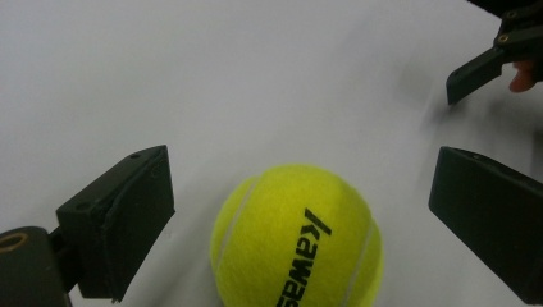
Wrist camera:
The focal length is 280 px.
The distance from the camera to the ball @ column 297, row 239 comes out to 8.3 centimetres.
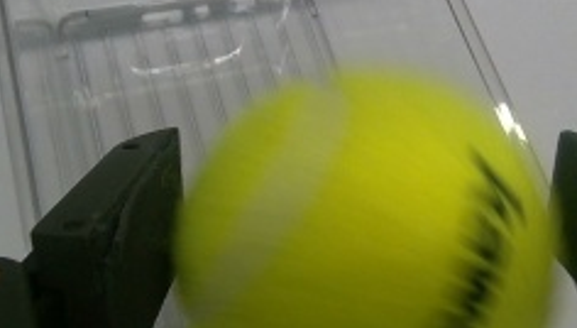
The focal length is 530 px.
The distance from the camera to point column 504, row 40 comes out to 22.0 centimetres.
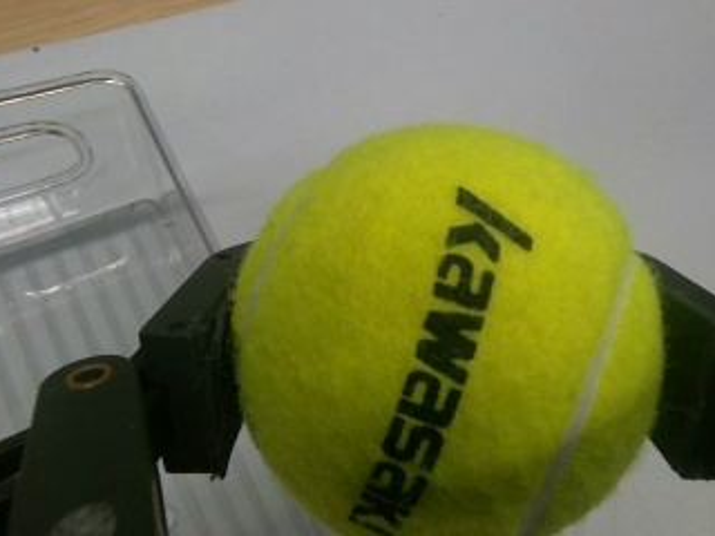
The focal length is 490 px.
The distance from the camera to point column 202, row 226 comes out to 23.0 centimetres.
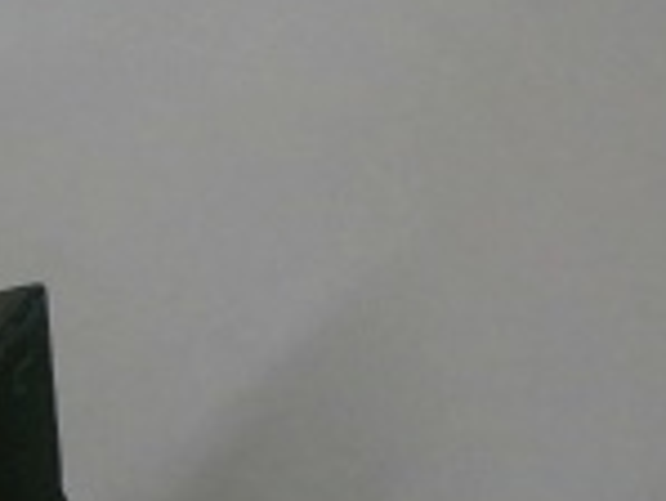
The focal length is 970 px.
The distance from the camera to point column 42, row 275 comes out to 16.3 centimetres.
